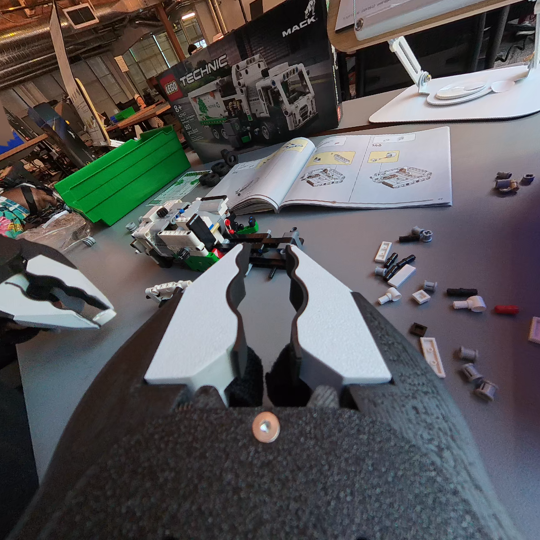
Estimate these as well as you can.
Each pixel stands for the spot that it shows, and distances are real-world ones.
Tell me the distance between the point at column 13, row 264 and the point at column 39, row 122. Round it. The actual distance between the point at column 13, row 264 and the point at column 39, row 122 is close to 1.45 meters.
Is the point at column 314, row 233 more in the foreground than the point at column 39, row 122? yep
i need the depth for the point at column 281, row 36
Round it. The point at column 281, row 36 sits 0.37 meters from the camera.
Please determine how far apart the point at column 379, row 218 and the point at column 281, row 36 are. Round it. The estimated distance from the point at column 281, row 36 to the point at column 379, row 218 is 0.37 meters.
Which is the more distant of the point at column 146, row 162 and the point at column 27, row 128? Between the point at column 146, row 162 and the point at column 27, row 128, the more distant from the lens is the point at column 27, row 128.
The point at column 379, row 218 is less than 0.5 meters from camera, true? yep
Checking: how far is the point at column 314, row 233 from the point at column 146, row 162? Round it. Measured in 3D, the distance from the point at column 314, row 233 to the point at column 146, row 162 is 0.49 meters.
